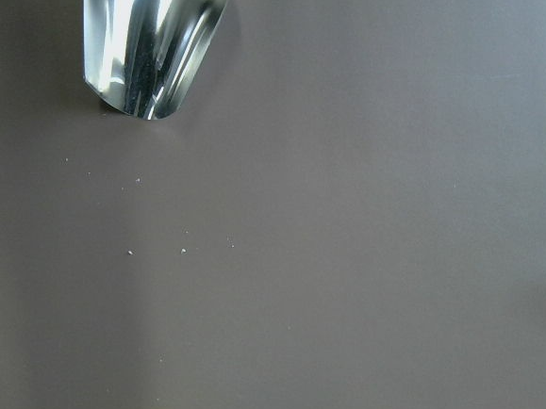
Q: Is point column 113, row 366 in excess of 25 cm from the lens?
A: Yes.
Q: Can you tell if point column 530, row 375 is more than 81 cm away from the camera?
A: No.
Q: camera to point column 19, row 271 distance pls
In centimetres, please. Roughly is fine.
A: ~32 cm.
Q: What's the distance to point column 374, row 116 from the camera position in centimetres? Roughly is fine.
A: ~34 cm.
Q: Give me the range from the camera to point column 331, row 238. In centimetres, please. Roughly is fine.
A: ~34 cm.
